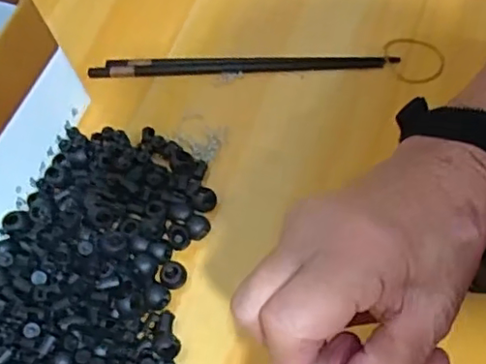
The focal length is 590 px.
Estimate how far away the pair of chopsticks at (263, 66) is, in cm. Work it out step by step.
Edge pixels: (87, 70), (400, 60)
Physical size: about 25.2 cm
Size in the image = sqrt((400 - 87)^2 + (70 - 60)^2) = 313 px
Depth = focal length * physical size / size in the image = 590 * 25.2 / 313 = 47.5 cm
